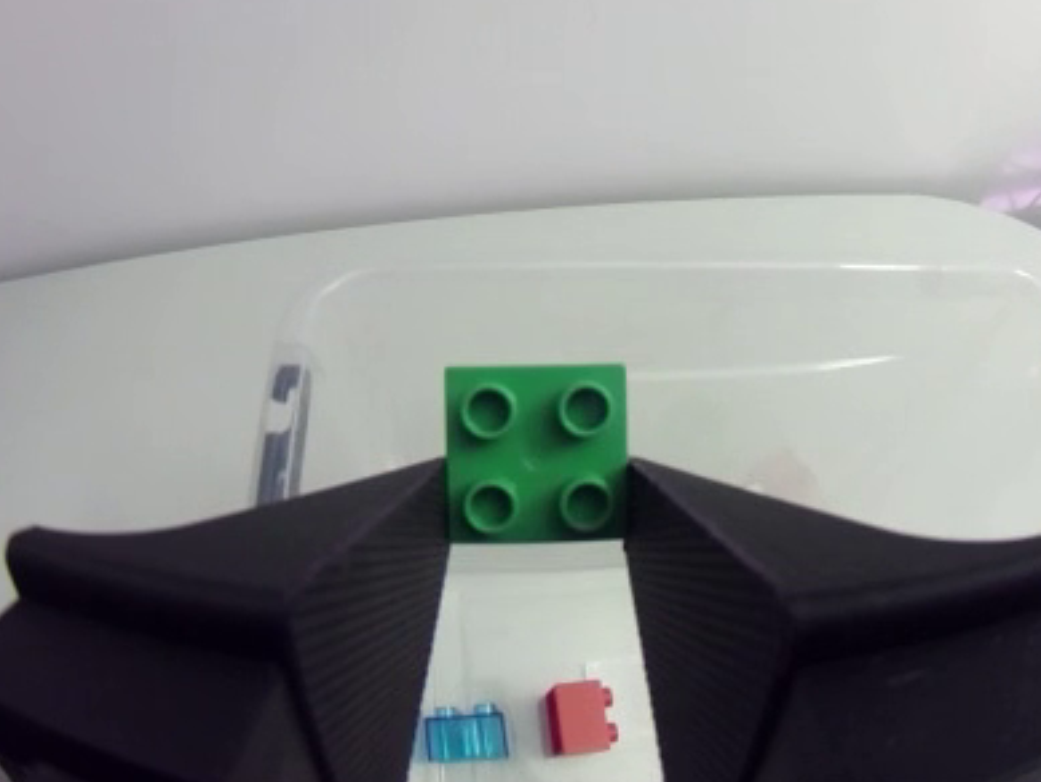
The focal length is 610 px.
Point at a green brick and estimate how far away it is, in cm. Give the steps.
Position in the image: (536, 424)
Edge pixels: (449, 455), (625, 452)
Size in the image = sqrt((625 - 449)^2 + (455 - 452)^2) = 176 px
Actual size ≈ 3.0 cm
Distance from the camera = focal length * actual size / size in the image = 610 * 3.0 / 176 = 10.4 cm
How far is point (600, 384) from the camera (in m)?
0.10
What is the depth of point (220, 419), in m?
0.32
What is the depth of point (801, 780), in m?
0.04
